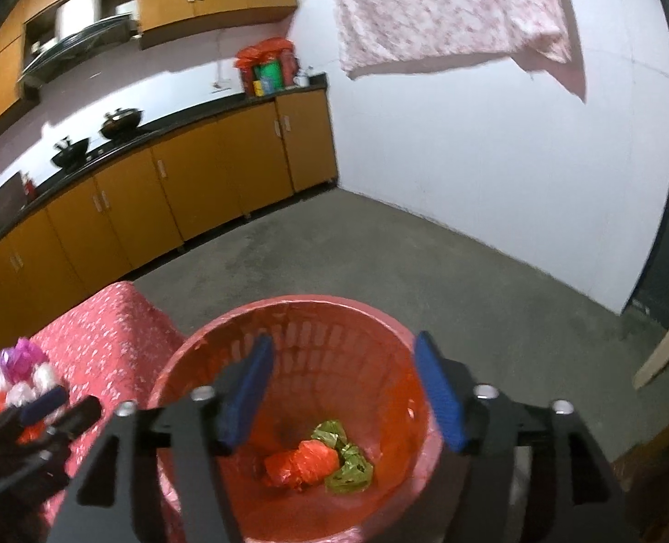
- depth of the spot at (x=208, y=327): 30 centimetres
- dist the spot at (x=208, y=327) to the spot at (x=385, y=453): 27 centimetres
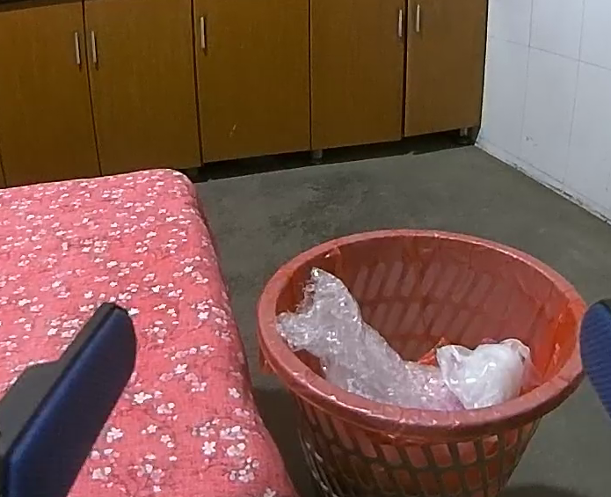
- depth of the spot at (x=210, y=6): 166 centimetres
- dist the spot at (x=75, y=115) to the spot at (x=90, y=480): 167 centimetres
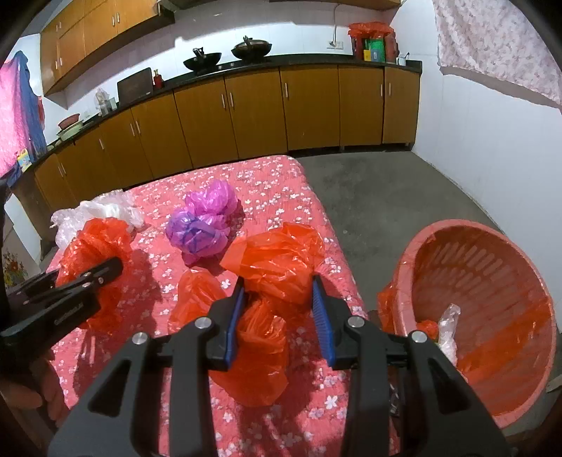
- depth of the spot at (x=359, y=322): 7 centimetres
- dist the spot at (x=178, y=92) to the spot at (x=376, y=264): 158 centimetres
